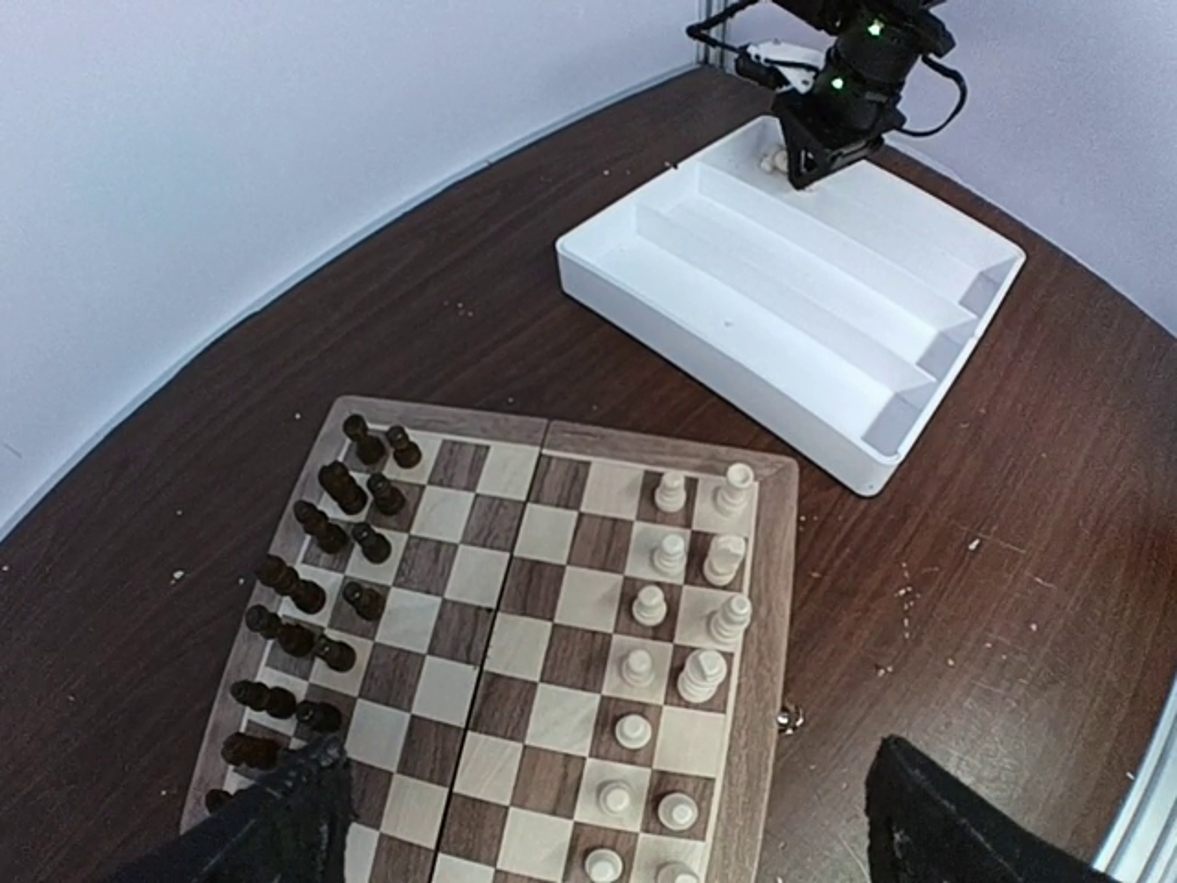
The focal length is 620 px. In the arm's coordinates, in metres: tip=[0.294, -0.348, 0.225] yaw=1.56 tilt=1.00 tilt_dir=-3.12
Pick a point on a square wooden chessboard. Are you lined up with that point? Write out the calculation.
Square wooden chessboard: at (484, 698)
Where the gripper would land if it went straight down: (630, 804)
Offset right in the picture ≈ -0.069 m
Offset up in the picture ≈ 0.048 m
Picture right, in the arm's axes = (cos(yaw), sin(yaw)) = (cos(1.56), sin(1.56)) = (0.011, 1.000)
Picture up, in the arm's axes = (-sin(yaw), cos(yaw)) = (-1.000, 0.011)
Move = offset right × picture right + offset up × picture up = -0.069 × (0.011, 1.000) + 0.048 × (-1.000, 0.011) = (-0.049, -0.068) m
Target = tip + move = (0.294, -0.348) + (-0.049, -0.068) = (0.245, -0.416) m
Distance to move = √((-0.049)² + (-0.068)²) = 0.084 m
Lined up (within 0.02 m)? 0.084 ≥ 0.02, so no
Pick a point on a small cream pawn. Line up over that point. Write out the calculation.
Small cream pawn: at (672, 488)
Where the gripper would land if it went straight down: (630, 804)
Offset right in the picture ≈ 0.021 m
Offset up in the picture ≈ 0.148 m
Picture right, in the arm's axes = (cos(yaw), sin(yaw)) = (cos(1.56), sin(1.56)) = (0.011, 1.000)
Picture up, in the arm's axes = (-sin(yaw), cos(yaw)) = (-1.000, 0.011)
Move = offset right × picture right + offset up × picture up = 0.021 × (0.011, 1.000) + 0.148 × (-1.000, 0.011) = (-0.148, 0.023) m
Target = tip + move = (0.294, -0.348) + (-0.148, 0.023) = (0.146, -0.325) m
Distance to move = √((-0.148)² + 0.023²) = 0.150 m
Lined up already (within 0.02 m)? 0.150 ≥ 0.02, so no
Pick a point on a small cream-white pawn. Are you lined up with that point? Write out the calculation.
Small cream-white pawn: at (651, 598)
Where the gripper would land if it went straight down: (630, 804)
Offset right in the picture ≈ 0.010 m
Offset up in the picture ≈ 0.090 m
Picture right, in the arm's axes = (cos(yaw), sin(yaw)) = (cos(1.56), sin(1.56)) = (0.011, 1.000)
Picture up, in the arm's axes = (-sin(yaw), cos(yaw)) = (-1.000, 0.011)
Move = offset right × picture right + offset up × picture up = 0.010 × (0.011, 1.000) + 0.090 × (-1.000, 0.011) = (-0.090, 0.011) m
Target = tip + move = (0.294, -0.348) + (-0.090, 0.011) = (0.204, -0.337) m
Distance to move = √((-0.090)² + 0.011²) = 0.091 m
Lined up (within 0.02 m)? 0.091 ≥ 0.02, so no
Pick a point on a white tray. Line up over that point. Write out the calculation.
White tray: at (832, 308)
Where the gripper would land if it went straight down: (630, 804)
Offset right in the picture ≈ 0.151 m
Offset up in the picture ≈ 0.319 m
Picture right, in the arm's axes = (cos(yaw), sin(yaw)) = (cos(1.56), sin(1.56)) = (0.011, 1.000)
Picture up, in the arm's axes = (-sin(yaw), cos(yaw)) = (-1.000, 0.011)
Move = offset right × picture right + offset up × picture up = 0.151 × (0.011, 1.000) + 0.319 × (-1.000, 0.011) = (-0.317, 0.155) m
Target = tip + move = (0.294, -0.348) + (-0.317, 0.155) = (-0.023, -0.193) m
Distance to move = √((-0.317)² + 0.155²) = 0.353 m
Lined up already (within 0.02 m)? 0.353 ≥ 0.02, so no
